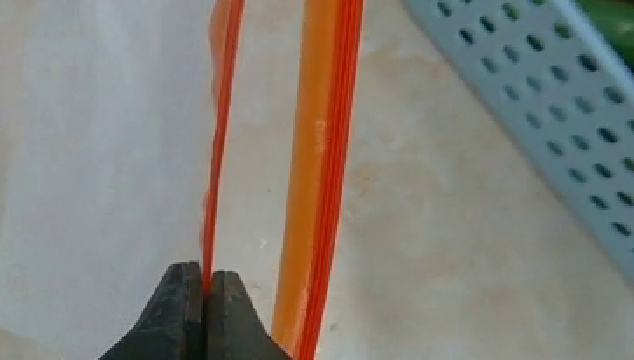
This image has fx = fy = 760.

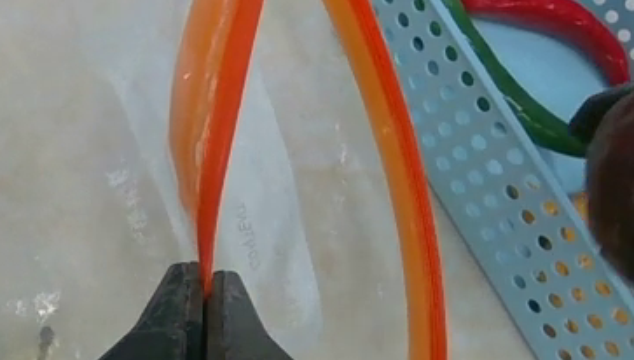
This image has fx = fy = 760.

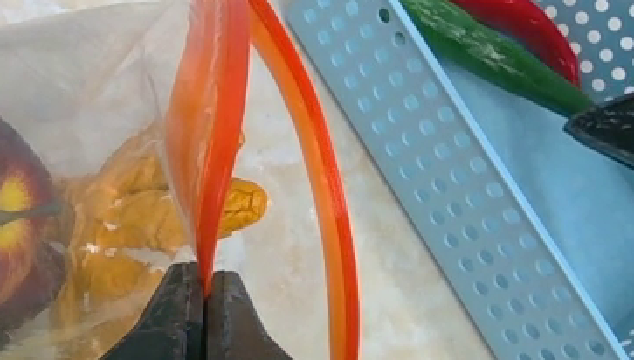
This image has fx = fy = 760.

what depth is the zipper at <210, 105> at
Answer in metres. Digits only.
0.135
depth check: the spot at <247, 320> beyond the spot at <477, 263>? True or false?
false
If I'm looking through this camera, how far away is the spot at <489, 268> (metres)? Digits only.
0.412
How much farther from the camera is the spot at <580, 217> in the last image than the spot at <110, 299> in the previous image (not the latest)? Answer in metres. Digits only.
0.187
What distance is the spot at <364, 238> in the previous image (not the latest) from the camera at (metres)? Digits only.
0.414
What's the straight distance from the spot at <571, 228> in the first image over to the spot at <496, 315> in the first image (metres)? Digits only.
0.055
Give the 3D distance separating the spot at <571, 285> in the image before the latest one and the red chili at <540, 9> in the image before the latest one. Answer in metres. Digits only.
0.193
